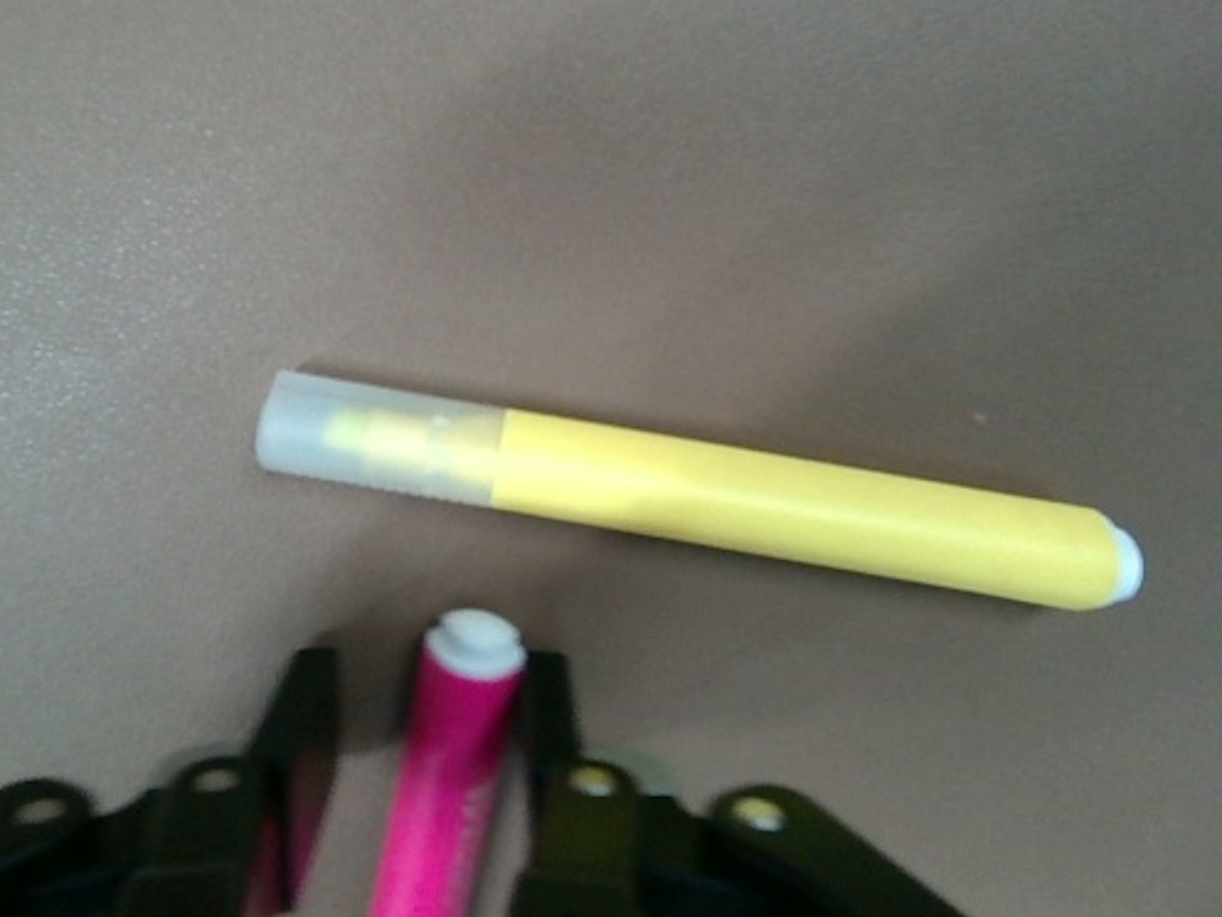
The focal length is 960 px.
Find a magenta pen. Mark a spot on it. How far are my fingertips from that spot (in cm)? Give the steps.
Where the fingertips would meet: at (435, 713), depth ≈ 16.4 cm
Magenta pen: at (459, 772), depth ≈ 14.9 cm
Ahead = object depth - fingertip depth = 14.9 - 16.4 = -1.5 cm
Right of the fingertips ≈ 0.5 cm
Down from the fingertips ≈ 0.4 cm
Straight-line distance = √(ahead² + right² + down²) = √((-1.5)² + 0.5² + 0.4²) = 1.6 cm
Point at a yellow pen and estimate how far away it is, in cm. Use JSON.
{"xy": [691, 491], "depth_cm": 14.6}
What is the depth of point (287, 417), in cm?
14.5
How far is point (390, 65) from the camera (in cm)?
14.3
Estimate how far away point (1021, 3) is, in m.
0.140
